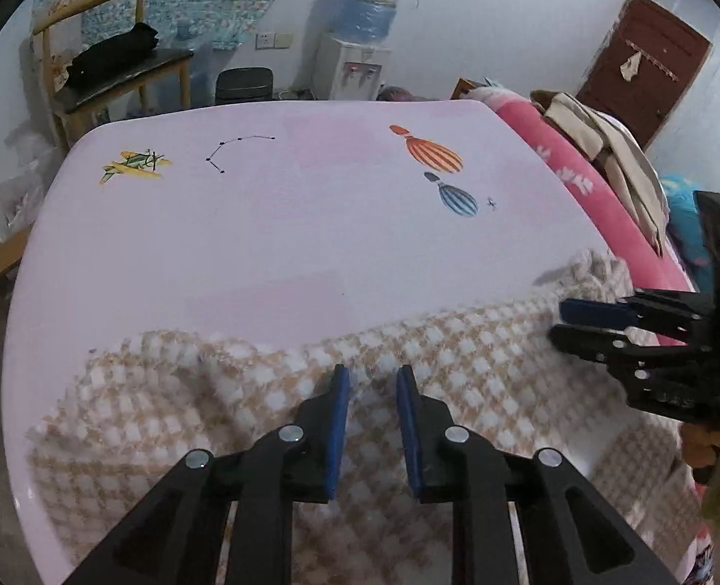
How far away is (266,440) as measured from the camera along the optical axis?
74 mm

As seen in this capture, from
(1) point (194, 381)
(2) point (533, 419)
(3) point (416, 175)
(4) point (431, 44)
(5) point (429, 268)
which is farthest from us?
(4) point (431, 44)

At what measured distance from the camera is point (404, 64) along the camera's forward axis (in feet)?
3.942

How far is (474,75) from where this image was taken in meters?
1.357

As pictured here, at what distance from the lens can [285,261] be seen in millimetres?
173

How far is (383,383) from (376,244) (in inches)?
3.92

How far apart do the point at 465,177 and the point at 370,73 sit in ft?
4.040

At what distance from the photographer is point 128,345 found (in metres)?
0.103

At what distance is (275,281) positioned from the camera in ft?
0.538

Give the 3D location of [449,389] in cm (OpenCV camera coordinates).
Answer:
(4.0, 4.3, 12.8)

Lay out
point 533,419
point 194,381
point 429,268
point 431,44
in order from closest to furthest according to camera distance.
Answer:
1. point 194,381
2. point 533,419
3. point 429,268
4. point 431,44

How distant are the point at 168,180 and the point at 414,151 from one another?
22.8 centimetres

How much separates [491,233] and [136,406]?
26.3 cm

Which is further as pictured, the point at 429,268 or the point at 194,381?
the point at 429,268

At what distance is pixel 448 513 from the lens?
96 mm

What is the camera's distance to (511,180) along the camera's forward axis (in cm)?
29.1

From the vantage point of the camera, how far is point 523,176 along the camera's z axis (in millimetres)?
301

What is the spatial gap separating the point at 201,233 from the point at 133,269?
4.9cm

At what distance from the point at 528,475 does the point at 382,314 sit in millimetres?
117

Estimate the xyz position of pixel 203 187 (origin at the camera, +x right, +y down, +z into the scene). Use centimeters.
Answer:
(-11.4, -7.7, 19.3)

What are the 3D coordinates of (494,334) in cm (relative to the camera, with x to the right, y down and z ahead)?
(7.1, 2.2, 15.0)

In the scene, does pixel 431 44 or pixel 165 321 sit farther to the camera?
pixel 431 44
